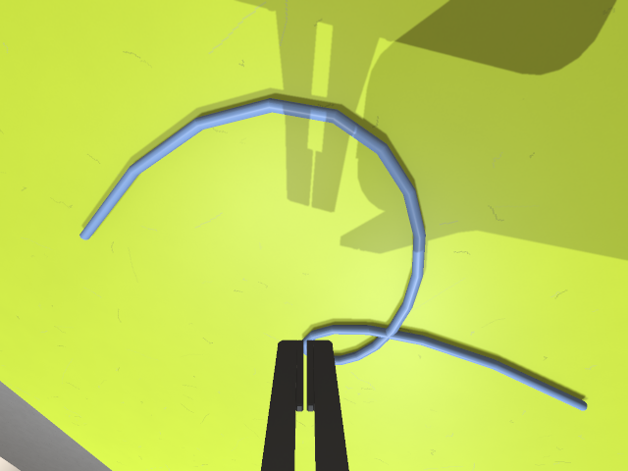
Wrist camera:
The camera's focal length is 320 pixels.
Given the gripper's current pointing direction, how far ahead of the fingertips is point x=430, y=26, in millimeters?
Approx. 40 mm.
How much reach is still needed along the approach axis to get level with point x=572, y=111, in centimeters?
2.9 cm forward.
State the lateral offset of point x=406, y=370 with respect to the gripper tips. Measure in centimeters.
5.5 cm right.
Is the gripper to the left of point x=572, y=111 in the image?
Yes
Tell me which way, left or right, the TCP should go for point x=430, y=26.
Right.
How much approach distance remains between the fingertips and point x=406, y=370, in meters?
I'd say 0.027 m.
